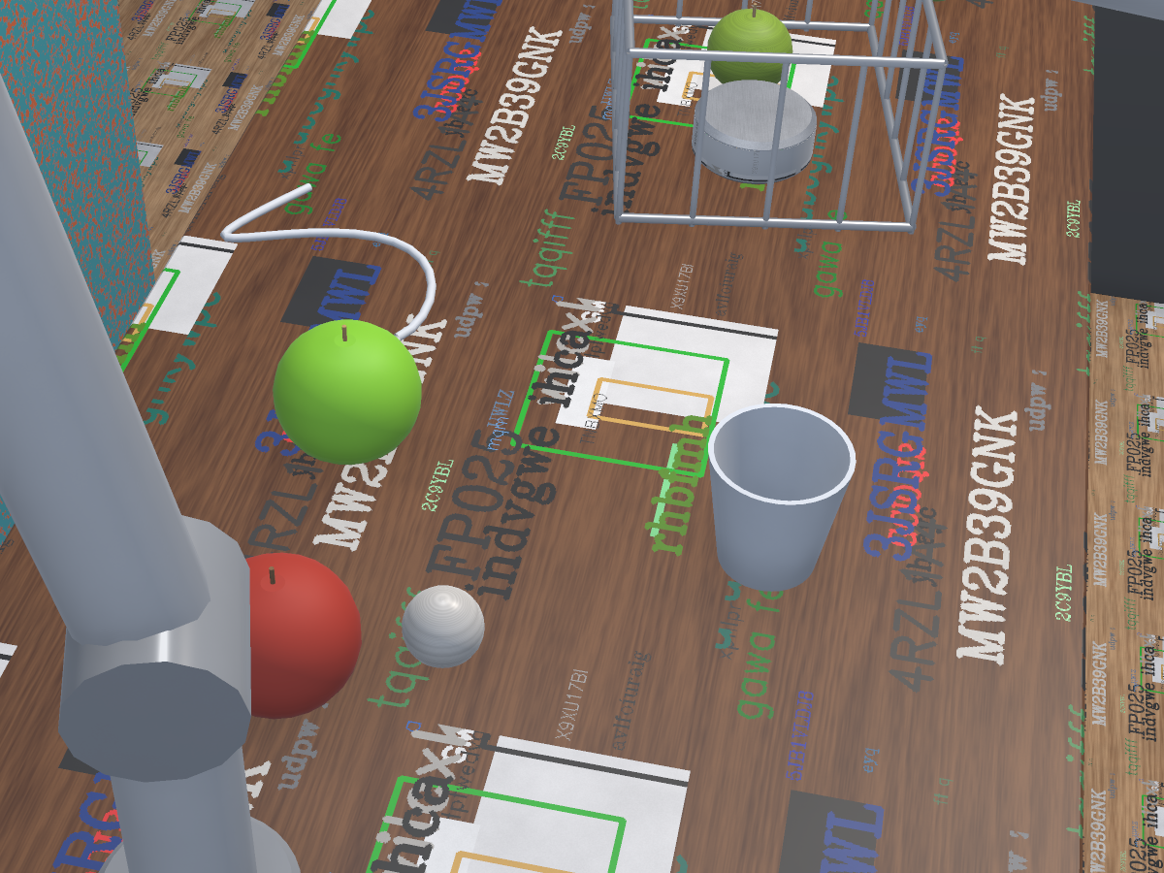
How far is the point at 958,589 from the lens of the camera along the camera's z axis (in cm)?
108.4

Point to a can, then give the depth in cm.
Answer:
(752, 132), 134.1 cm

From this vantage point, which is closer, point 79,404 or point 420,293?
point 79,404

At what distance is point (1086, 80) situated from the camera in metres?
1.474

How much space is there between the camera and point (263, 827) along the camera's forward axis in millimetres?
906

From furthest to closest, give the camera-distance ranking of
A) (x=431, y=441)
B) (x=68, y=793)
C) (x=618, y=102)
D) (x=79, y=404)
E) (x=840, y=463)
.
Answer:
1. (x=618, y=102)
2. (x=431, y=441)
3. (x=840, y=463)
4. (x=68, y=793)
5. (x=79, y=404)

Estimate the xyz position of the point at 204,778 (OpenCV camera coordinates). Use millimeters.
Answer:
(-152, 138, 792)

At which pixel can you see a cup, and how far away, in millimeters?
[778, 470], 1093 millimeters

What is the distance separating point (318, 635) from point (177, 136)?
2.078 meters

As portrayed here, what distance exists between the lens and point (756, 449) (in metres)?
1.084

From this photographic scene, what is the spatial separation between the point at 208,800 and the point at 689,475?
421 mm

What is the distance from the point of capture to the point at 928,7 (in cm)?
127.9

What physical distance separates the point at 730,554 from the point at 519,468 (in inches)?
5.70

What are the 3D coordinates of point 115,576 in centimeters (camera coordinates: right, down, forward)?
(-16.7, 5.0, 70.3)

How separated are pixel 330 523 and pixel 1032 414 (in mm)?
429

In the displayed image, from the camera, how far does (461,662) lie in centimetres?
101.2

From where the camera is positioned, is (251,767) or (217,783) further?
(251,767)

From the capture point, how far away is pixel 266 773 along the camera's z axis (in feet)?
3.190

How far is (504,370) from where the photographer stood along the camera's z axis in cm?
120.3
